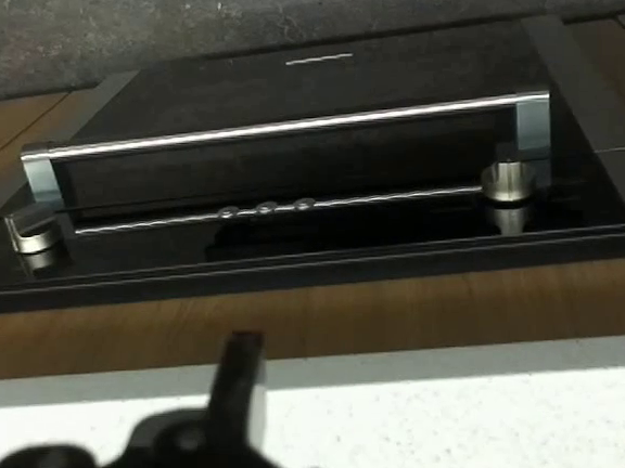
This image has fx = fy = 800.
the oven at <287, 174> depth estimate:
690 mm
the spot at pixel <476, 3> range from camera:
1167 mm
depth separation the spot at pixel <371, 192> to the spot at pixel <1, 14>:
654 mm
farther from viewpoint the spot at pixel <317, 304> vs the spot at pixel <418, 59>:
the spot at pixel <418, 59>
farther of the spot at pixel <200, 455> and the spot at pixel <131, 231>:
the spot at pixel <131, 231>
